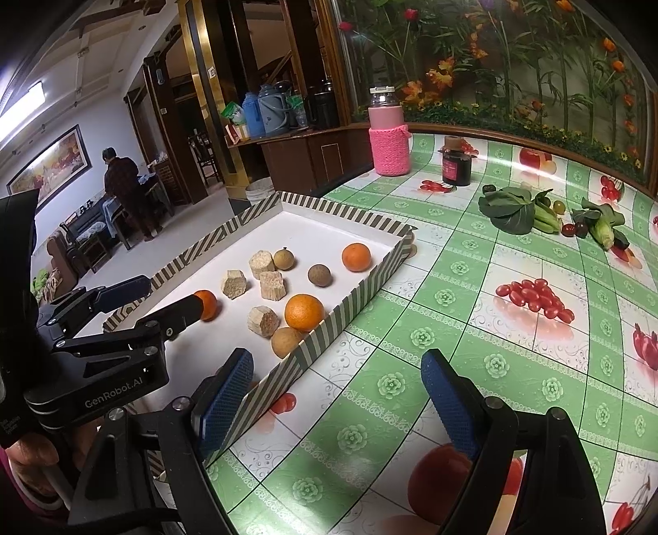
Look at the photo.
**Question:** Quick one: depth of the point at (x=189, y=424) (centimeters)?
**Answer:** The camera is 6.4 centimeters from the point at (x=189, y=424).

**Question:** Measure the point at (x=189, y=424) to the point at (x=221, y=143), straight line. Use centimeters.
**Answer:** My estimate is 234.5 centimeters.

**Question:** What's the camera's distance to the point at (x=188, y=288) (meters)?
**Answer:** Looks like 0.286 meters.

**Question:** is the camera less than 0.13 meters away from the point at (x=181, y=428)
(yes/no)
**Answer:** Yes.

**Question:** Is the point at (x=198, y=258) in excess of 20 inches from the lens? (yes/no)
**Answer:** No.

